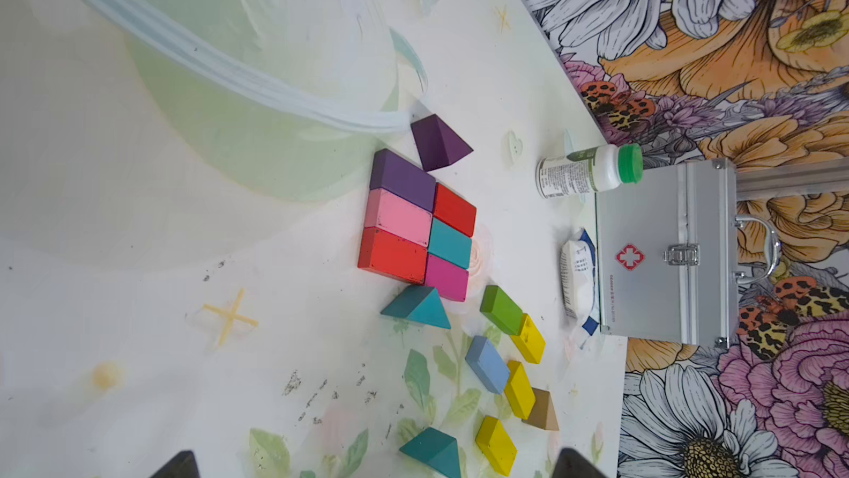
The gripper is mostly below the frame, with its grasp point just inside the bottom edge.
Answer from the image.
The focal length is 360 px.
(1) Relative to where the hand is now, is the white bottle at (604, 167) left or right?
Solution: For the white bottle at (604, 167), it's right.
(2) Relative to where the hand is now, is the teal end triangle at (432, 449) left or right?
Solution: For the teal end triangle at (432, 449), it's right.
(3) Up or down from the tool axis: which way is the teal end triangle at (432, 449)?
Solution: Move the gripper down.
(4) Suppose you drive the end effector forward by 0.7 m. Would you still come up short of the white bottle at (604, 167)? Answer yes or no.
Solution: No.
